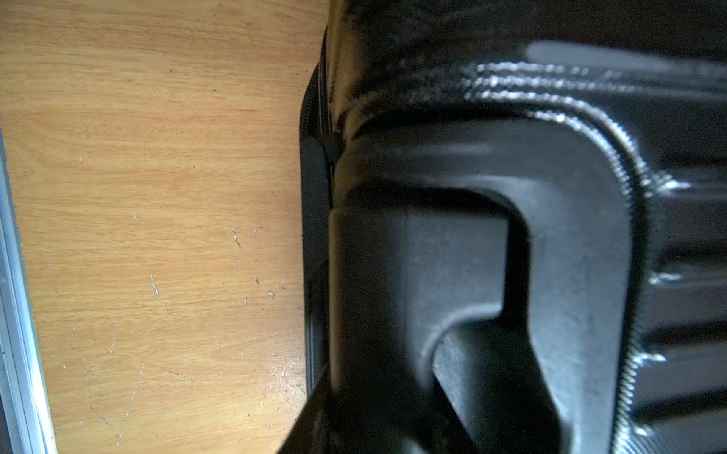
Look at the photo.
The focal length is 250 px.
<question>How far back from the lens is pixel column 103, row 92? I need it in metres. Use a full sentence.</question>
<answer>Pixel column 103, row 92 sits 0.214 metres from the camera.</answer>
<question>Camera-to-pixel column 128, row 146 range? I need it in metres. Use a full sentence.</question>
<answer>The depth of pixel column 128, row 146 is 0.221 metres.</answer>
<question>Estimate the distance from the camera to pixel column 90, row 60. I need it in metres. Use a full sentence.</question>
<answer>The estimated depth of pixel column 90, row 60 from the camera is 0.210 metres.</answer>
<question>Estimate depth: pixel column 153, row 275. I need it in metres. Use a full sentence.</question>
<answer>Pixel column 153, row 275 has a depth from the camera of 0.235 metres.</answer>
<question>How far away does pixel column 85, row 209 sit from the point where this was shot? I need it in metres. Use a full sentence.</question>
<answer>Pixel column 85, row 209 is at a depth of 0.220 metres.</answer>
<question>Any idea how far pixel column 103, row 92 is from pixel column 128, row 146? I need it in metres. Use a full sentence.</question>
<answer>The distance separating pixel column 103, row 92 and pixel column 128, row 146 is roughly 0.044 metres.</answer>
